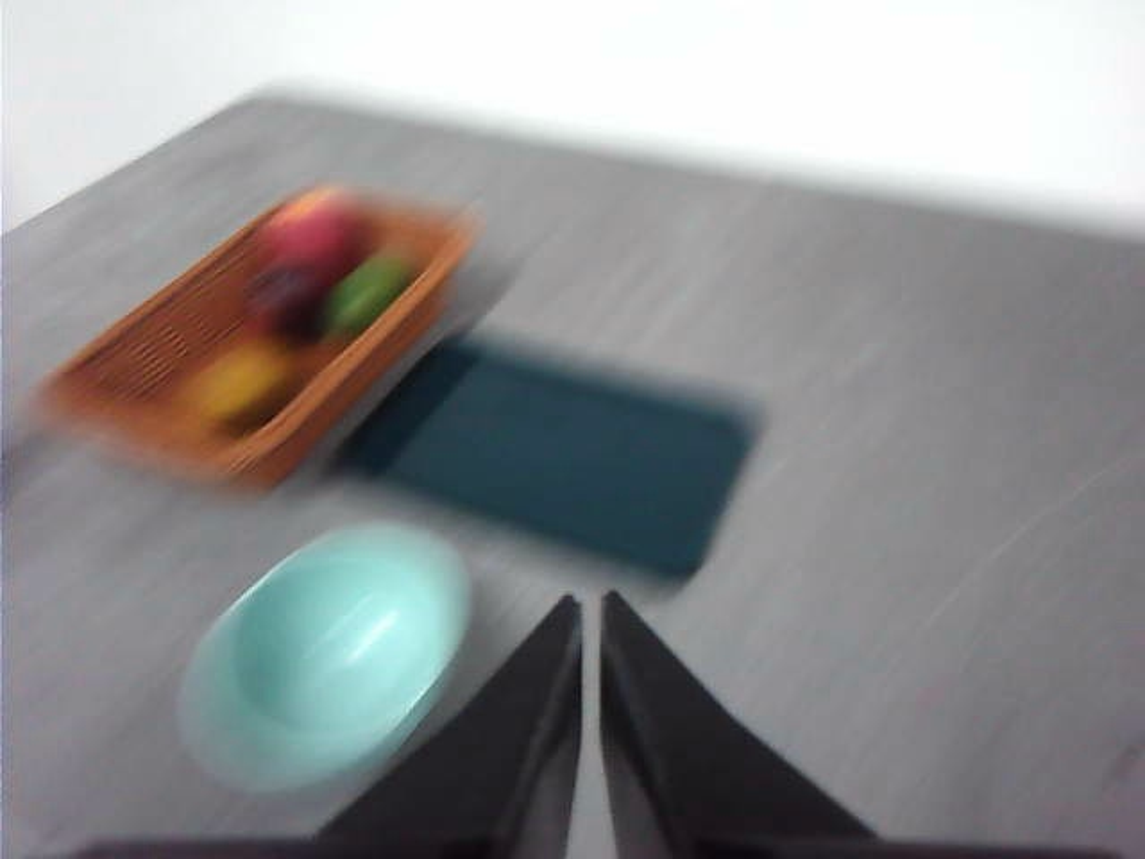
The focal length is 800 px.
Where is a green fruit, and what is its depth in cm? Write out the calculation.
Pixel: (367, 290)
Opposite edges: (326, 331), (398, 259)
Size in pixels = sqrt((398 - 326)**2 + (331 - 259)**2) = 102 px
Physical size ~ 8.3 cm
Distance from the camera = focal length * physical size / size in pixels = 800 * 8.3 / 102 = 65.1 cm
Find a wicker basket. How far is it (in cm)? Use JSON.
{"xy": [113, 394], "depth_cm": 58.6}
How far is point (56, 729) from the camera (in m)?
0.43
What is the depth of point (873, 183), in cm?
81.8
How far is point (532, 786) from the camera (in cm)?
7.8
